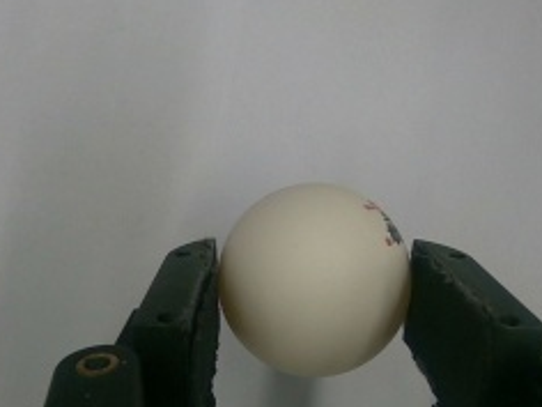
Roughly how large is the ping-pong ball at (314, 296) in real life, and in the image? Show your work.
Actual size ≈ 3.3 cm
Edge pixels: (314, 185), (314, 375)
Size in pixels = 375 - 185 = 190 px
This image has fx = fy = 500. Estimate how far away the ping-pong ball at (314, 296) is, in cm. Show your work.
Depth = focal length · actual size / size in pixels = 500 · 3.3 / 190 = 8.7 cm
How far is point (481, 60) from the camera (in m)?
0.168
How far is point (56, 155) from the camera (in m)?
0.169
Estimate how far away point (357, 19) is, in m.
0.171
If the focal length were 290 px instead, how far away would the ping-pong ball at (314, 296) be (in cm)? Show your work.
Depth = focal length · actual size / size in pixels = 290 · 3.3 / 190 = 5.0 cm
